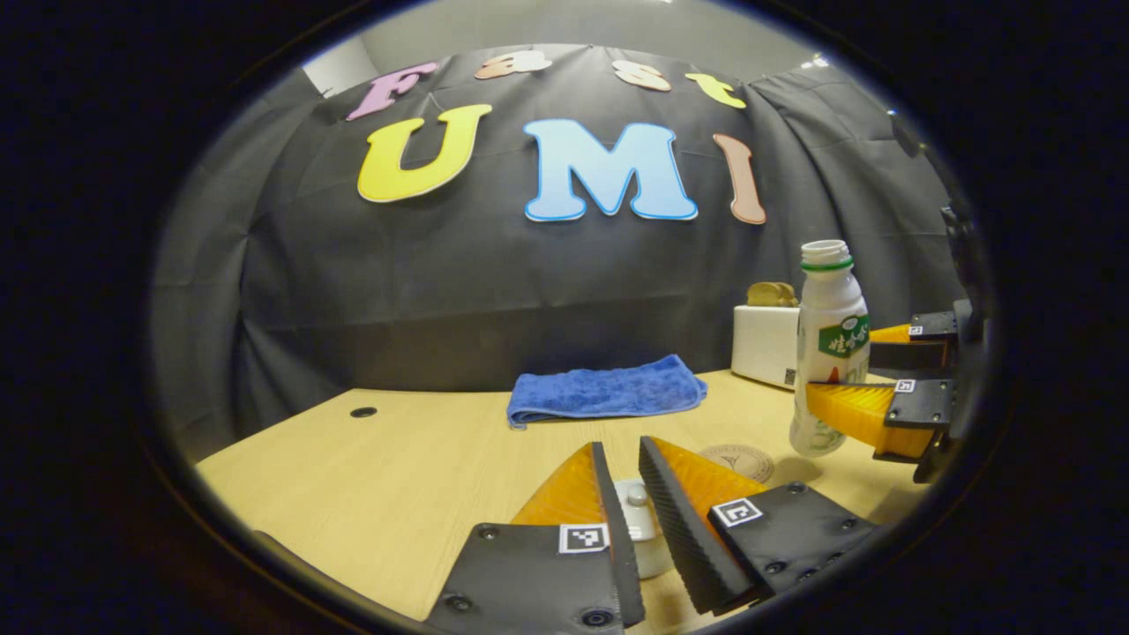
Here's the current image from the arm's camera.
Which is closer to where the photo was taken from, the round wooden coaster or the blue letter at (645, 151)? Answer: The round wooden coaster
